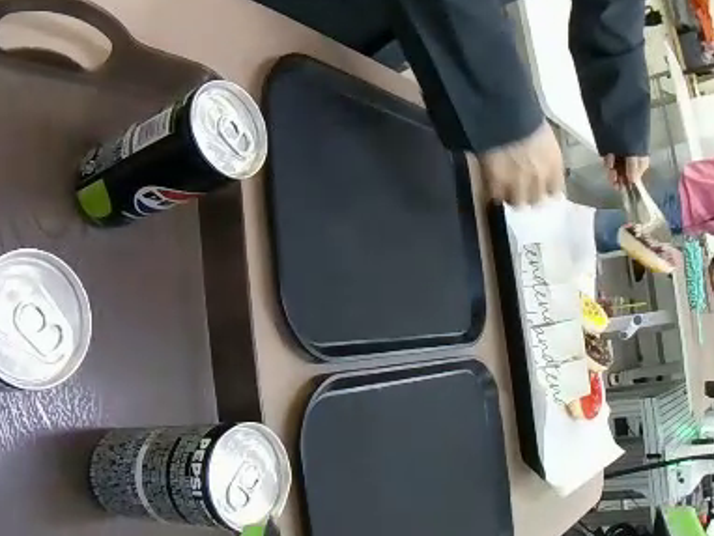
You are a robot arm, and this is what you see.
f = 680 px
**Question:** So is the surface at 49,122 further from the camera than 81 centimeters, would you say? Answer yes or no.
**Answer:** No.

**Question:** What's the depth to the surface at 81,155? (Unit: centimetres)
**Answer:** 39.3

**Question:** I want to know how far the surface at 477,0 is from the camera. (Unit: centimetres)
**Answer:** 52.6

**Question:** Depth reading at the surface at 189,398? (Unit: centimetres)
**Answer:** 42.9

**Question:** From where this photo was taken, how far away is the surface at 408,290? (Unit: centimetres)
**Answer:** 65.8

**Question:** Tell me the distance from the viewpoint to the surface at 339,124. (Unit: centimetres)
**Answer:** 61.2

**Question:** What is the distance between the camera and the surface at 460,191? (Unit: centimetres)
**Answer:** 77.7

